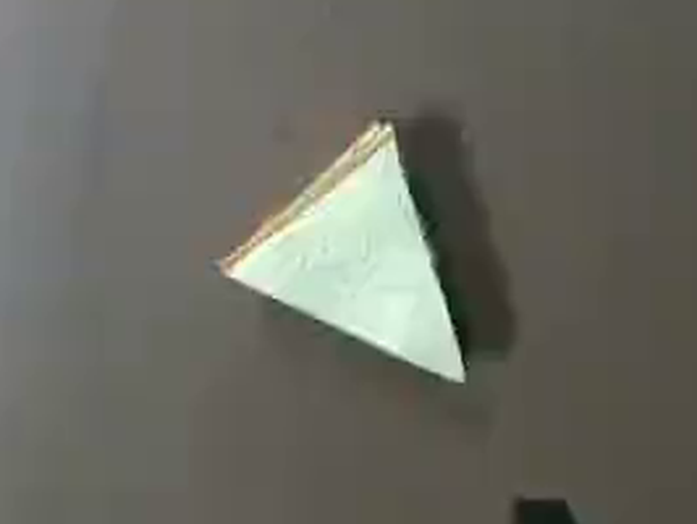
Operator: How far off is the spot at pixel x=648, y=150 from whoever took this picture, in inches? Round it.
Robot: 23 in
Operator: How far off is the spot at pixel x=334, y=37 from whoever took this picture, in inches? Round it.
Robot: 22 in
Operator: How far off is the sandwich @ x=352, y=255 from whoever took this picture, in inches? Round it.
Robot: 21 in
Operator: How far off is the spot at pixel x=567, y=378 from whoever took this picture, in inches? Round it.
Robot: 24 in
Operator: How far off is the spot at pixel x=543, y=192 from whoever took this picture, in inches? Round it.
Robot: 23 in
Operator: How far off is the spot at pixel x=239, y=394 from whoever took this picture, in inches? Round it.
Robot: 24 in
